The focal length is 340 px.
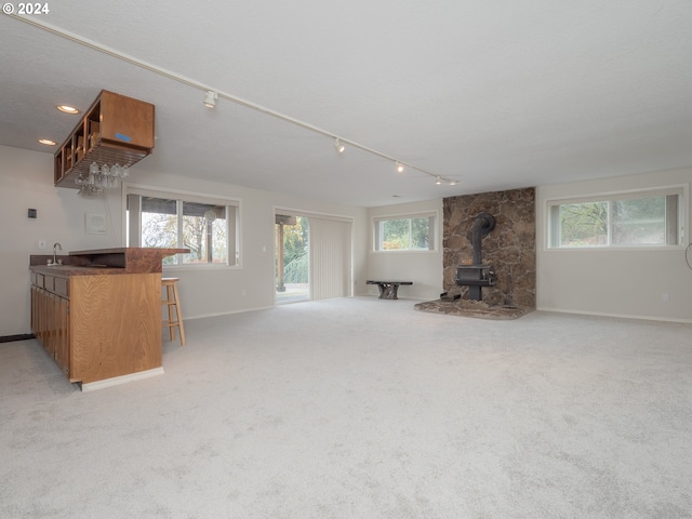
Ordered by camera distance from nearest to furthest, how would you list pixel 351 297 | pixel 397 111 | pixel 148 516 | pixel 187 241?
pixel 148 516 < pixel 397 111 < pixel 187 241 < pixel 351 297

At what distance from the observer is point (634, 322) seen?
5.03 metres

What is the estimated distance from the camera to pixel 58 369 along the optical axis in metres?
3.05

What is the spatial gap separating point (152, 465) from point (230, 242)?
4.89m

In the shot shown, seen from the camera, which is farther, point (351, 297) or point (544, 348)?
point (351, 297)

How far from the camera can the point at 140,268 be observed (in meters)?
2.82

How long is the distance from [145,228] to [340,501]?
16.7 ft

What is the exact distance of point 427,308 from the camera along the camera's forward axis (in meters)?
6.21

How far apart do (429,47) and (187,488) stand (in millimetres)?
2716

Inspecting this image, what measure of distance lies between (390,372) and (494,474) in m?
1.38

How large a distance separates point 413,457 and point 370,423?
40 centimetres

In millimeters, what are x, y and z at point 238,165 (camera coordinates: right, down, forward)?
(-1536, -1336, 4852)

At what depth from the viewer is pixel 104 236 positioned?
4.70m

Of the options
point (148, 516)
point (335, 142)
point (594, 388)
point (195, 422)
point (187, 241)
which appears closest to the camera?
point (148, 516)

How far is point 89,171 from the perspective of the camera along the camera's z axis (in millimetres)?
3574

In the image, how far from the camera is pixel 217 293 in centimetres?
589

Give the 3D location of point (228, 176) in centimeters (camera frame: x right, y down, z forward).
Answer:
(-190, -134, 549)

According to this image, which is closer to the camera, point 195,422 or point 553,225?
point 195,422

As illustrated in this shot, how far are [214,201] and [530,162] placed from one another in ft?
16.5

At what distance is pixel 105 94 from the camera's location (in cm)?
263

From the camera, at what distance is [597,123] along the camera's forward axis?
336 centimetres

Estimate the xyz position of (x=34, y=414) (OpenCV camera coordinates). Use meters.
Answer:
(-1.99, 0.99, 2.16)

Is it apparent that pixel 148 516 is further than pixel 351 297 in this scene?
No
